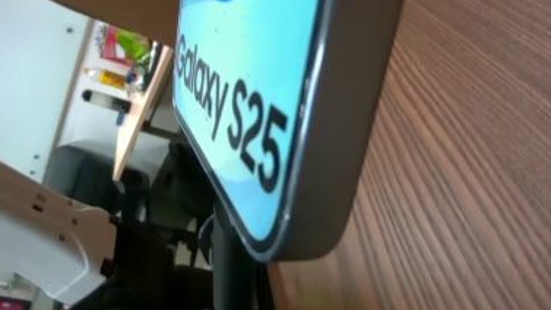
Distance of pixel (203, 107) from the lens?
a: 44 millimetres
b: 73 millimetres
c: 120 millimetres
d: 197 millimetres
b: 73 millimetres
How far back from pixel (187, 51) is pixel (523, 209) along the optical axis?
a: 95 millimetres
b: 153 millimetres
b: 153 millimetres
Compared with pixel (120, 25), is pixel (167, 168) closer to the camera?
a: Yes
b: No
b: No
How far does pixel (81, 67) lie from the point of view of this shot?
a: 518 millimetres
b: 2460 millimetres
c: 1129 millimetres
b: 2460 millimetres
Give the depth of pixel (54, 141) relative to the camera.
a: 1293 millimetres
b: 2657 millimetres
b: 2657 millimetres
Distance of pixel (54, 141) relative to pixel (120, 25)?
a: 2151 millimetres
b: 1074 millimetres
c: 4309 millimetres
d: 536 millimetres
a: 2151 millimetres
